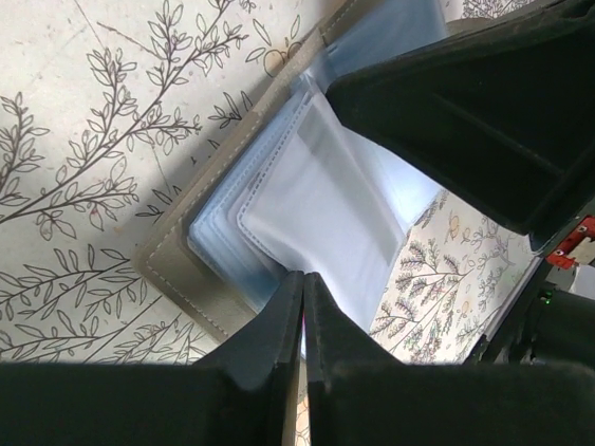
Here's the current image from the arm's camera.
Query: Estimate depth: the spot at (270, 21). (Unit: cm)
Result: 14.5
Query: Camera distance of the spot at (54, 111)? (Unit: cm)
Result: 10.8
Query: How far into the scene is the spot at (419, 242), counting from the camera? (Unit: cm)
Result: 23.7
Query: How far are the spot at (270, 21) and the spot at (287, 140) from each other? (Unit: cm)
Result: 3.8
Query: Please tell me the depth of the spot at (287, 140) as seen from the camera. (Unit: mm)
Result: 145
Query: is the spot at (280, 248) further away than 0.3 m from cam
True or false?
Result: false
